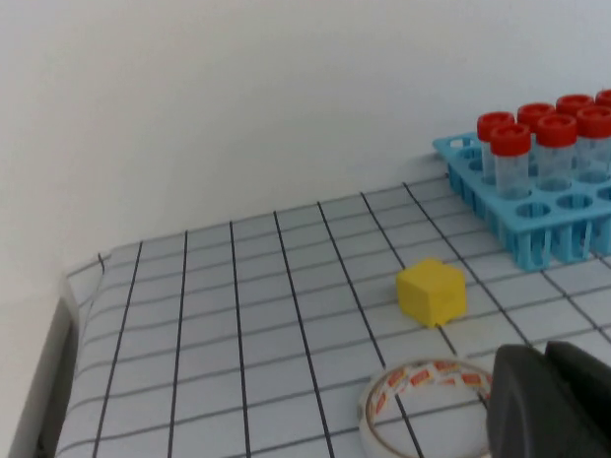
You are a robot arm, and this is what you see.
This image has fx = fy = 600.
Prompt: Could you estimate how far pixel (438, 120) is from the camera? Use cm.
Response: It's roughly 64.4 centimeters from the lens.

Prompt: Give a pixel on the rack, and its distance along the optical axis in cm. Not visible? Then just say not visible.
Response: (544, 239), 49.1 centimeters

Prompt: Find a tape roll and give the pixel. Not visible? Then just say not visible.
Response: (426, 412)

